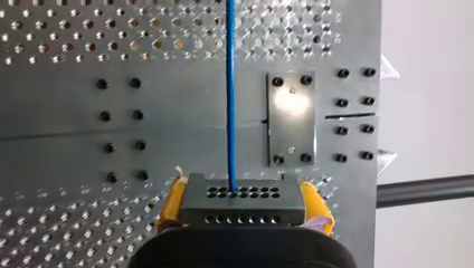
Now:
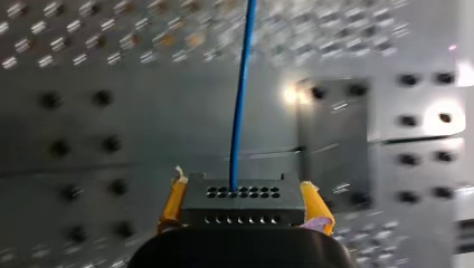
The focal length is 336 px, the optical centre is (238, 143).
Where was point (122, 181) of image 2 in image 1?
[144, 140]
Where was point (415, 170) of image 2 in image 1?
[345, 138]
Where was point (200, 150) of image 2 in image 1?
[197, 120]
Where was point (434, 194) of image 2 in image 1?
[359, 156]
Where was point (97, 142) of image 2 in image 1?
[129, 113]
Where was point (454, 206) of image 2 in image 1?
[374, 165]
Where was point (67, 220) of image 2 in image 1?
[108, 166]
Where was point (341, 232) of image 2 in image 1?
hidden
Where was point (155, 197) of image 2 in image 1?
[167, 152]
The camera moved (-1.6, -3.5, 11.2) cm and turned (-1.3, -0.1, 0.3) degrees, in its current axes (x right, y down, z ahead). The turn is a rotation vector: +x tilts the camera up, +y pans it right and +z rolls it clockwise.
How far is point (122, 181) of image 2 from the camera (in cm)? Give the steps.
In image 1: (144, 140)
Lens distortion: small
Corrected for the turn = (144, 140) rotated by (1.3, 0.1, -0.3) degrees = (145, 133)
Shift in y = 133 - 181 = -48 px
Pixels from centre = 133 - 143 = -10 px
Depth = (focal length * move down - pixels from centre * move ahead) / shift = (336 * (-3.5) - (-10) * 11.2) / (-48) = (-1176 - (-112)) / (-48) = -1064 / (-48) = 22.2 cm
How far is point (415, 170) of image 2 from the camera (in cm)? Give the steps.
In image 1: (345, 138)
Lens distortion: small
Corrected for the turn = (345, 138) rotated by (1.3, 0.1, -0.3) degrees = (346, 130)
Shift in x = 346 - 415 = -69 px
Pixels from centre = 346 - 238 = 108 px
Depth = (focal length * move right - pixels from centre * move ahead) / shift = (336 * (-1.6) - 108 * 11.2) / (-69) = (-537.6 - 1209.6) / (-69) = -1747.2 / (-69) = 25.3 cm
